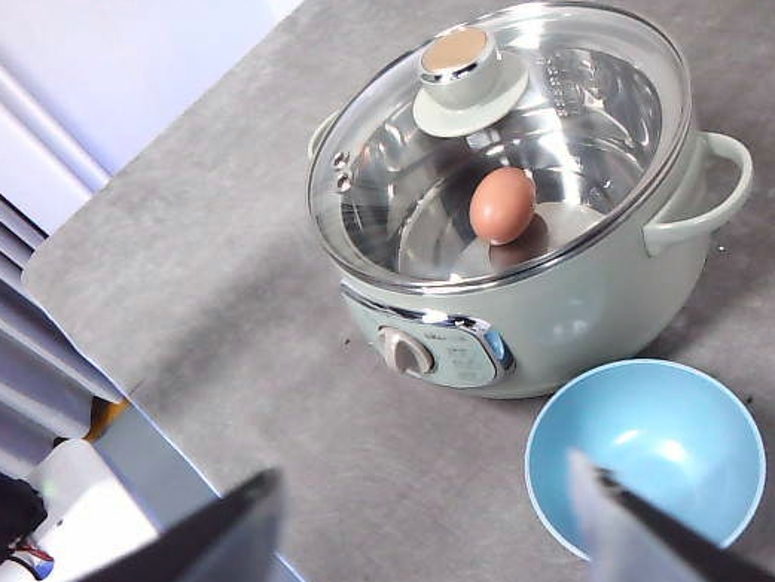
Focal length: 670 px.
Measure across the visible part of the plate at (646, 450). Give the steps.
True span ≈ 12.5 cm
Edge pixels: (523, 466), (764, 445)
Span in pixels = √((764 − 523)² + (466 − 445)²) = 242 px
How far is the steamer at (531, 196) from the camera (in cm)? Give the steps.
True span ≈ 22.8 cm
Edge pixels: (349, 308), (690, 99)
Span in pixels = √((690 − 349)² + (308 − 99)²) = 400 px
Depth = focal length × true span ÷ span in pixels = 670 × 22.8 ÷ 400 = 38.2 cm
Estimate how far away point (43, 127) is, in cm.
139.0
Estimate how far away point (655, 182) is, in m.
0.344
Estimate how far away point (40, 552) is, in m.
0.542
